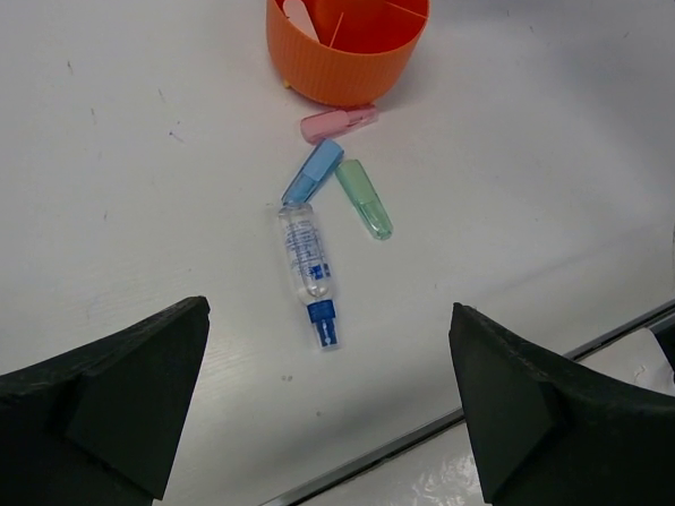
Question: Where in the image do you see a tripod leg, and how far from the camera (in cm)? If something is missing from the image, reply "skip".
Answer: skip

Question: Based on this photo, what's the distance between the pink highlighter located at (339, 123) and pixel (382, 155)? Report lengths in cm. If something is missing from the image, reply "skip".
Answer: 5.4

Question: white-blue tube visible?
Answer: yes

